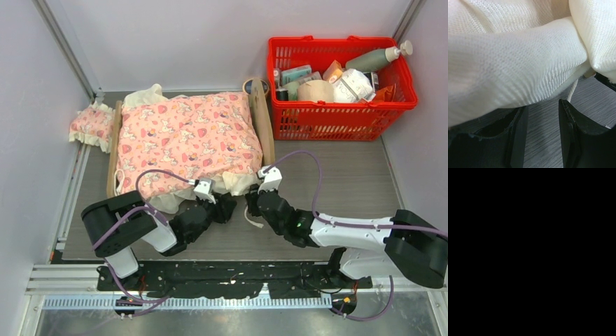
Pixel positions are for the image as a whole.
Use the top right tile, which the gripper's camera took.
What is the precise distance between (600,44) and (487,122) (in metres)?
0.140

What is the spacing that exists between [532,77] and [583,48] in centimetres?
2.8

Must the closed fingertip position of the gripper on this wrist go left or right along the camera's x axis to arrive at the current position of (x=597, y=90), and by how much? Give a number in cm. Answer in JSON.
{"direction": "right", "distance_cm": 9.8}

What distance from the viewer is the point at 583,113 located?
0.704 ft

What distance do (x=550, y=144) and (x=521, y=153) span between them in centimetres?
8.9

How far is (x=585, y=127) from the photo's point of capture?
75 mm

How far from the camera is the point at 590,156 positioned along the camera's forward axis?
55mm

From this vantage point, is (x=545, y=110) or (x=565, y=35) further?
(x=545, y=110)

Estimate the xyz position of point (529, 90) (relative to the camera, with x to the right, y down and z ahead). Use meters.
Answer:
(-0.001, 0.003, 0.064)

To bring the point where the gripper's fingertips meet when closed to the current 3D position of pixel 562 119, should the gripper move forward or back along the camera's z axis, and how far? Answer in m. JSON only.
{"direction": "back", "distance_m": 0.032}

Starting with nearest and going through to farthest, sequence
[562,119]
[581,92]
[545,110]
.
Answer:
[562,119]
[545,110]
[581,92]

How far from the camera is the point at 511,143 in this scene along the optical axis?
72 millimetres

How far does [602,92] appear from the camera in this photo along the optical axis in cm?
24.5

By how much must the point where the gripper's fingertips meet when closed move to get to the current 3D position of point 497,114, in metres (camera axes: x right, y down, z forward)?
(-0.052, 0.015, 0.024)

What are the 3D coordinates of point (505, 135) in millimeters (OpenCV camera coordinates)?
(-11, 22, 66)

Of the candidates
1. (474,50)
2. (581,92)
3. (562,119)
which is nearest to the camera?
(474,50)

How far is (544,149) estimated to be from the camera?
175 mm

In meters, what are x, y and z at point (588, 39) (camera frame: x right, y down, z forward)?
(0.025, -0.020, 0.064)

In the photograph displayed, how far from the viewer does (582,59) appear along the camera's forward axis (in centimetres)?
6.9

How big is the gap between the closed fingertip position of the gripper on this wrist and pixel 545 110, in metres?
0.049

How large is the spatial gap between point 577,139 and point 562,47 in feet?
0.133

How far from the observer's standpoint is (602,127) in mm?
76

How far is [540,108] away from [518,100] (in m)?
0.132

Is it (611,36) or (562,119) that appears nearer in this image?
(611,36)

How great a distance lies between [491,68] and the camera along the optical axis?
5.4cm

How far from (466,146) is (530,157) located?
0.143 m

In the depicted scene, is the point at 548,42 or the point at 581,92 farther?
the point at 581,92
